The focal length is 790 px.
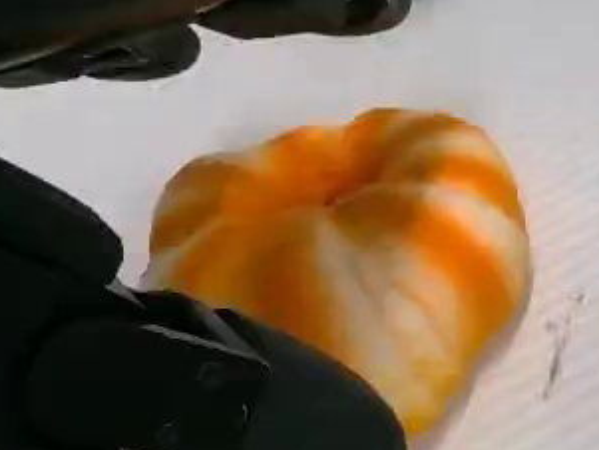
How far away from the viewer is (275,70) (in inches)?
11.54

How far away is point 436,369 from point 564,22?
148mm

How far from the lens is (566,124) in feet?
0.815

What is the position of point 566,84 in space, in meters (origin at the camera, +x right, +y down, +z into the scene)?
(0.086, -0.046, 0.256)

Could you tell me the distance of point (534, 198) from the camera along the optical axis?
237 mm

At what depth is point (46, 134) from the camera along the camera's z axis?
1.004 ft

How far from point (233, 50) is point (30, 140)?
89 millimetres

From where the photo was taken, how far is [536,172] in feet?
0.793

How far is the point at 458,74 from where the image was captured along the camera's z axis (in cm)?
26.9

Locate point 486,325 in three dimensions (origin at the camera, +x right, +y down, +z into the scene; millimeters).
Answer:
(44, 24, 191)

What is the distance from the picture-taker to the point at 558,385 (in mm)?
207

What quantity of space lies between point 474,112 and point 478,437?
0.107 m

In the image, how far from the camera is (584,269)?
0.727ft

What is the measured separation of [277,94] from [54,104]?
0.096m

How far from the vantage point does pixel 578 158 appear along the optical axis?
0.790 ft

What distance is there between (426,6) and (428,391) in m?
0.164

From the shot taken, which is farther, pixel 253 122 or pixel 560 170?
pixel 253 122

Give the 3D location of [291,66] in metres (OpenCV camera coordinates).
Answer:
(-0.003, -0.059, 0.291)

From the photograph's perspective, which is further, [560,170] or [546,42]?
[546,42]

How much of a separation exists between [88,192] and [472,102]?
0.139m
